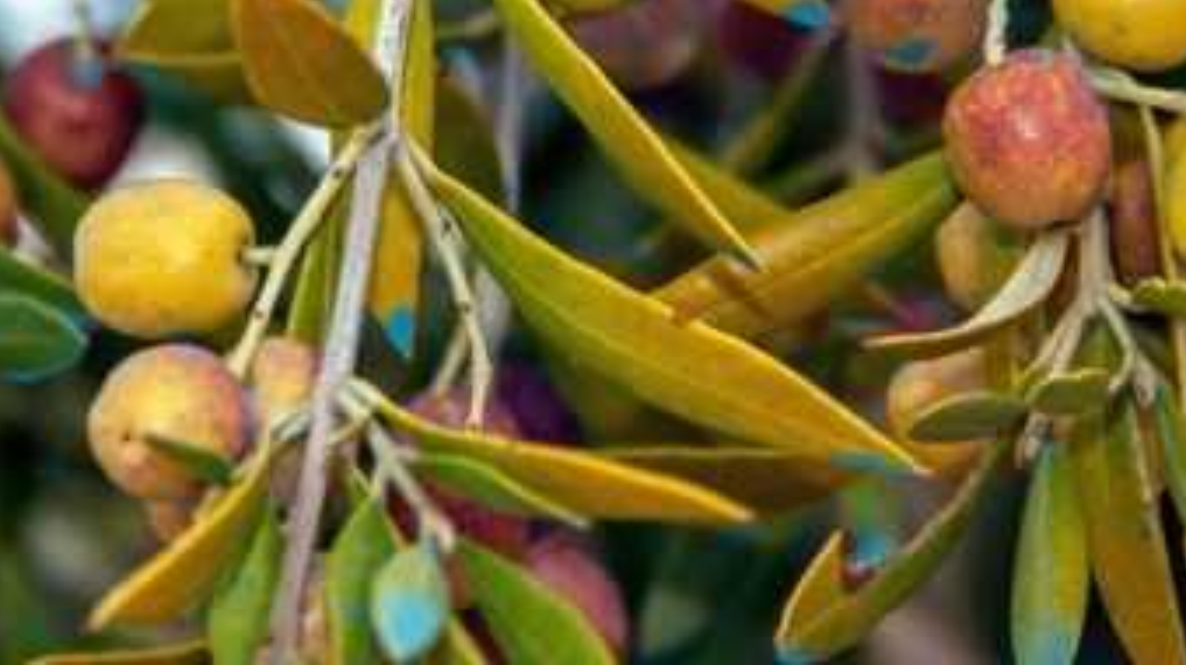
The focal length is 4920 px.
How long is the green leaf at x=659, y=348 please?
roughly 5.2 centimetres

depth from camera for the green leaf at x=659, y=348
roughly 46.0 centimetres

